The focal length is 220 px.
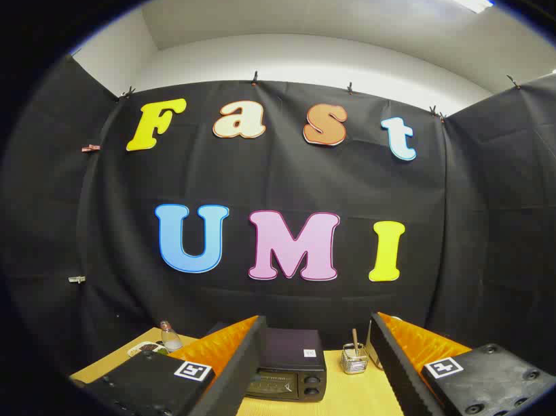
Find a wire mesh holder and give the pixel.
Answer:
[354, 360]

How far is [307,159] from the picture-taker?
88.5 centimetres

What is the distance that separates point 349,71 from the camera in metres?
0.983

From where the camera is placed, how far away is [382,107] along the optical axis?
93.0cm

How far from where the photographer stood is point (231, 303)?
2.681 ft

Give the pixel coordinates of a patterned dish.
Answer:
(146, 347)

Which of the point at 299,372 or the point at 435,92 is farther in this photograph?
the point at 435,92

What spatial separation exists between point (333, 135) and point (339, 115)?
0.139 meters

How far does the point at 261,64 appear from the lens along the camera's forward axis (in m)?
0.965

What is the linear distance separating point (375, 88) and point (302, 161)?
709 mm

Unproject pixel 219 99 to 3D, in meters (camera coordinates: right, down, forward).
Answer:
(-0.310, -0.594, 0.909)

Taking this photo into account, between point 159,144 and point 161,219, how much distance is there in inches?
15.54

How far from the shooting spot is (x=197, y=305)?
0.815m

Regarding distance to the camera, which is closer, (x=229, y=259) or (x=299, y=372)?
(x=299, y=372)

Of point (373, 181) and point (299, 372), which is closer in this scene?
point (299, 372)

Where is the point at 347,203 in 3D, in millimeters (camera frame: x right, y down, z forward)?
(283, -22, 860)

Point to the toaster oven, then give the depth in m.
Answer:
[290,373], 0.350 m

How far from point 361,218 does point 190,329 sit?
3.196 ft

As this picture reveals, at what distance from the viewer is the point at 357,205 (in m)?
0.859

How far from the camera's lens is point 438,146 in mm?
905
